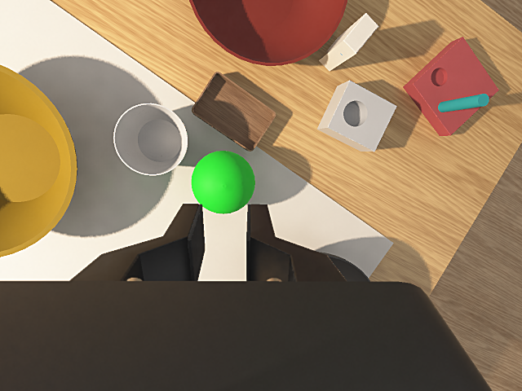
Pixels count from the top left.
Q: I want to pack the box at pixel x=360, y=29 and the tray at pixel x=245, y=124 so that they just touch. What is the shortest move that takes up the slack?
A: 3 inches
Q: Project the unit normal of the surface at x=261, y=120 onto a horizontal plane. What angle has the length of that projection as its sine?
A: 0 degrees
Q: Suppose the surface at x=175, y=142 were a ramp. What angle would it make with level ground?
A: 0 degrees
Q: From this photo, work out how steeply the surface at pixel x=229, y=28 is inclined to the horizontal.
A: 33 degrees
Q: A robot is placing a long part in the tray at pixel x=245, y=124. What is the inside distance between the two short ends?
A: 3 inches
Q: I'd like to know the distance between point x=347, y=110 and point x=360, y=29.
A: 3 inches
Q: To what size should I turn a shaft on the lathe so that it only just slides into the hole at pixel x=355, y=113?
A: 1 inch
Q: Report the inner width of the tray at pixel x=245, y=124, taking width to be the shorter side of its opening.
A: 2 inches
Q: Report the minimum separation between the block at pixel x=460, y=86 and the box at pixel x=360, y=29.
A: 3 inches
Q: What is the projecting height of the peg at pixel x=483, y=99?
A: 2 inches
